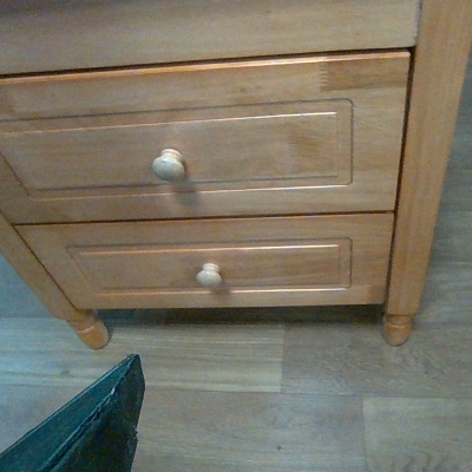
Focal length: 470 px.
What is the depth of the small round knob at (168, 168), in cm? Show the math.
True size ≈ 2.5 cm
Opposite edges: (168, 149), (168, 181)
Size in the image = 181 − 149 = 32 px
Depth = focal length × true size / size in the image = 470 × 2.5 / 32 = 36.7 cm
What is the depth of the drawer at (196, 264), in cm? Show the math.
True size ≈ 36.5 cm
Opposite edges: (47, 269), (387, 258)
Size in the image = √((387 − 47)² + (269 − 258)²) = 340 px
Depth = focal length × true size / size in the image = 470 × 36.5 / 340 = 50.5 cm
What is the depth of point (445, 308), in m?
0.65
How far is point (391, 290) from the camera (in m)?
0.52
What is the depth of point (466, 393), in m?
0.57
